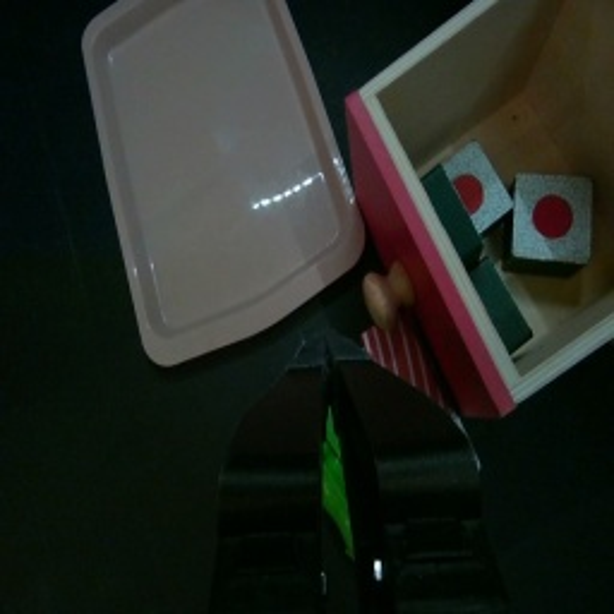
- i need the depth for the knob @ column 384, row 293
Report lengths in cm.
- 17.2 cm
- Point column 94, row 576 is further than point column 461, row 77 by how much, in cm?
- 3.6 cm
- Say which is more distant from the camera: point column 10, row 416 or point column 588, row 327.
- Point column 10, row 416
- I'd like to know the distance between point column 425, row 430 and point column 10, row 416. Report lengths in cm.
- 26.7 cm
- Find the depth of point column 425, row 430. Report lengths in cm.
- 8.2 cm
